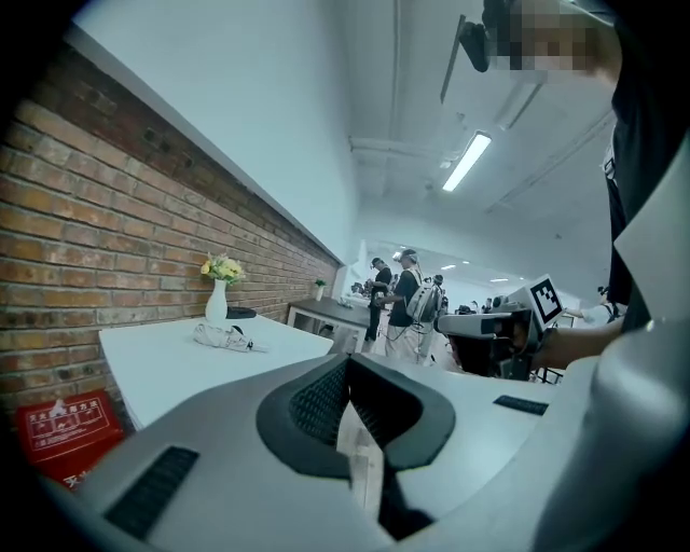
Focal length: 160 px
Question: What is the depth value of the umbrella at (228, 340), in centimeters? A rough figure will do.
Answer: Roughly 47 centimeters.

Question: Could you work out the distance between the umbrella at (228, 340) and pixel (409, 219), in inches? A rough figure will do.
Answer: ~136 inches

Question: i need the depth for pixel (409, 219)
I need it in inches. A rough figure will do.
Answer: The depth is 123 inches.

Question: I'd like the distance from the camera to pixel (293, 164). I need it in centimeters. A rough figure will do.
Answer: Its depth is about 83 centimeters.

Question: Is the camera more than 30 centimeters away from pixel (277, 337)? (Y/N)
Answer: Y

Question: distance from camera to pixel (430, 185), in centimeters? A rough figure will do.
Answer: It's roughly 232 centimeters from the lens.

